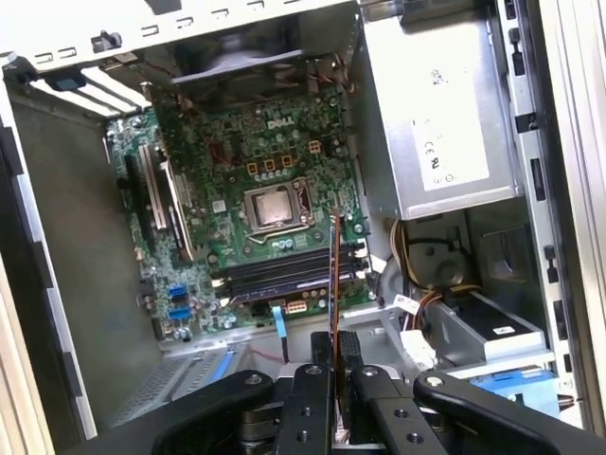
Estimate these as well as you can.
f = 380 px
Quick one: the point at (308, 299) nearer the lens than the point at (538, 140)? no
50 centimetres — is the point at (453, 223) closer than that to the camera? yes
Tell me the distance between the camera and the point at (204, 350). It's about 41.3 centimetres away.
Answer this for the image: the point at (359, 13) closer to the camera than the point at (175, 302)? yes
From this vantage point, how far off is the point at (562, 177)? Roughly 22.7 centimetres from the viewpoint.
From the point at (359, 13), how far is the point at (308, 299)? About 26.2 centimetres.
